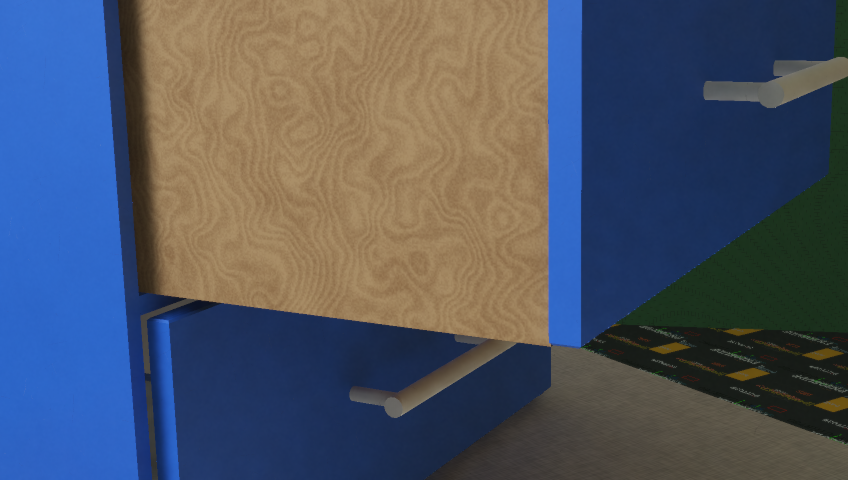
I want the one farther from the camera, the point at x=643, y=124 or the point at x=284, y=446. the point at x=284, y=446
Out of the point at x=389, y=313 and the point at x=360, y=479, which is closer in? the point at x=389, y=313
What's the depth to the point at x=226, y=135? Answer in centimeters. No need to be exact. 50 centimetres
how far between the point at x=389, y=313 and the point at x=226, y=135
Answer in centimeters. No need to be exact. 10 centimetres
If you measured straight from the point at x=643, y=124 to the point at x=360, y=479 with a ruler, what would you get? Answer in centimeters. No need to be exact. 29 centimetres
